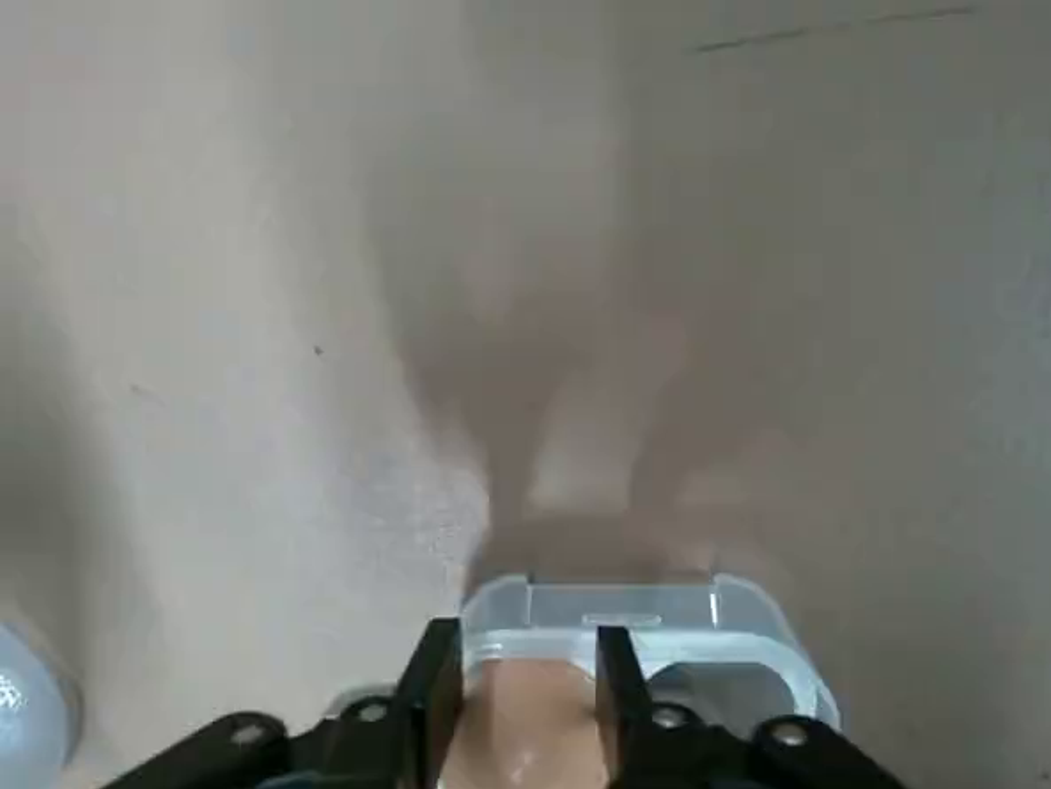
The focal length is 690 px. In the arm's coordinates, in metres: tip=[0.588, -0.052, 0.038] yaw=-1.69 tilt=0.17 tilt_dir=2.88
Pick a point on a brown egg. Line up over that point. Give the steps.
Brown egg: pixel (525, 773)
Spot straight below the gripper: (534, 655)
Offset right in the picture ≈ 0.000 m
Offset up in the picture ≈ -0.015 m
Picture right, in the arm's axes = (cos(yaw), sin(yaw)) = (cos(-1.69), sin(-1.69)) = (-0.119, -0.993)
Picture up, in the arm's axes = (-sin(yaw), cos(yaw)) = (0.993, -0.119)
Move = offset right × picture right + offset up × picture up = 0.000 × (-0.119, -0.993) + (-0.015) × (0.993, -0.119) = (-0.015, 0.002) m
Goal = tip + move = (0.588, -0.052) + (-0.015, 0.002) = (0.573, -0.050) m
Length of the move = √((-0.015)² + 0.002²) = 0.015 m
Lined up before the move (within 0.02 m)? 0.015 < 0.02, so yes
